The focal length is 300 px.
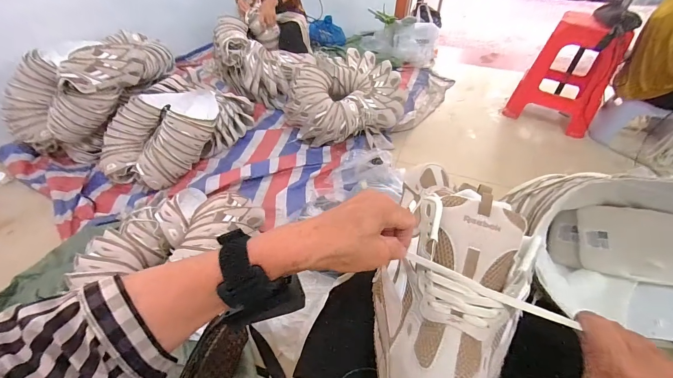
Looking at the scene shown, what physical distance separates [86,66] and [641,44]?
2.386 m

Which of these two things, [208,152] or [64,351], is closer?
[64,351]

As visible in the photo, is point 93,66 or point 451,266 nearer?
point 451,266

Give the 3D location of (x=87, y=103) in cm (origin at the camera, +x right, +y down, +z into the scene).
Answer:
(-98.3, -34.0, 119.0)

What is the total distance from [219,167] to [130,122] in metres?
0.371

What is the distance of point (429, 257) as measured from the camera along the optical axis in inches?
11.72

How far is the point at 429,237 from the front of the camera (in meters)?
0.306

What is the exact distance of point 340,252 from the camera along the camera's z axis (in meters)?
0.231

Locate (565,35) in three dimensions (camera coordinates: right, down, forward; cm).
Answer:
(114.7, -77.2, 151.0)

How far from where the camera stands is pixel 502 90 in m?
2.057

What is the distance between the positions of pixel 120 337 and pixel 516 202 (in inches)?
17.67

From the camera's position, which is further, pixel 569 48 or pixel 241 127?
pixel 569 48

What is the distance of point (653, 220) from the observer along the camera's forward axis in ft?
1.079

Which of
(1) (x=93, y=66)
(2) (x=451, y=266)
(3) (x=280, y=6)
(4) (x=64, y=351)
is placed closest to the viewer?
(4) (x=64, y=351)

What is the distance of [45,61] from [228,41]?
73.5cm

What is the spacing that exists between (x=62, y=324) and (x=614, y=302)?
52.3 cm

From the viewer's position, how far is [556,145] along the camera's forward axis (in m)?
1.758

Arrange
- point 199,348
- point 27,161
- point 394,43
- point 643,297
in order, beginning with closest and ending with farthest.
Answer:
point 643,297 < point 199,348 < point 27,161 < point 394,43

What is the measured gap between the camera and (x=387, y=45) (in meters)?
2.324

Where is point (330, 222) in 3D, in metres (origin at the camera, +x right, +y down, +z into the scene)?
(-0.005, 0.027, 0.244)

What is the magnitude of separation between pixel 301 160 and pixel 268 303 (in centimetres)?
113.3

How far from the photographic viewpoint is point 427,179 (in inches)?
22.40

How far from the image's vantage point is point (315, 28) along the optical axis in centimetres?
230.9
